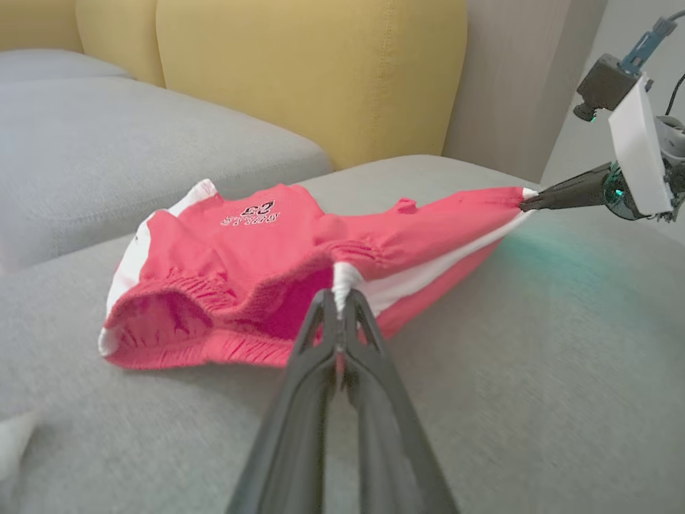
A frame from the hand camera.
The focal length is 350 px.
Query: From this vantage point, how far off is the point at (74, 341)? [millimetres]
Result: 218 millimeters
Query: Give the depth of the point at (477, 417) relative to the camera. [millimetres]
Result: 202 millimeters
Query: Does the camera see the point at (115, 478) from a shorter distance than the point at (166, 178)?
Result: yes
